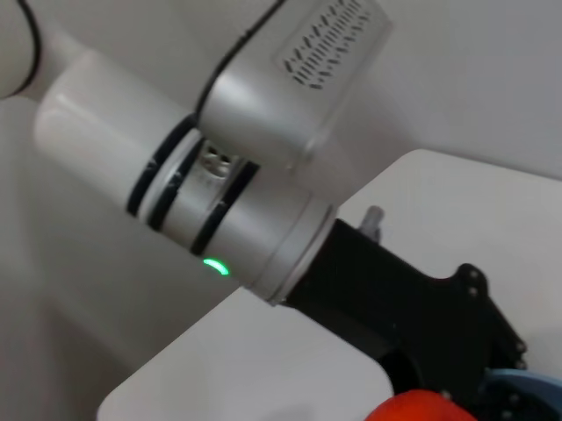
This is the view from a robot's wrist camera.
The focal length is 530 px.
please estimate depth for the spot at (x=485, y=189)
roughly 65 cm

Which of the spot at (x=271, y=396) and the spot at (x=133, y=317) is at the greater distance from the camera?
the spot at (x=133, y=317)

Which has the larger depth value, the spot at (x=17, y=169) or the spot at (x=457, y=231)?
the spot at (x=17, y=169)

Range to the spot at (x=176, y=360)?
roughly 72 cm

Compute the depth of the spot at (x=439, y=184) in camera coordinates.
roughly 71 cm

